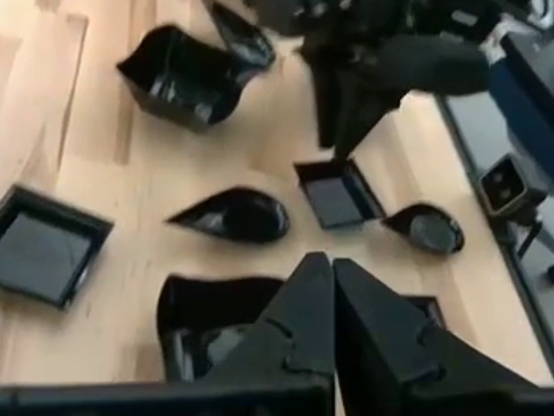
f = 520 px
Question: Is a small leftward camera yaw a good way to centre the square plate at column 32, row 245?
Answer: yes

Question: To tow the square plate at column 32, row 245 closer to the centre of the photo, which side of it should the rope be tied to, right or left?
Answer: right

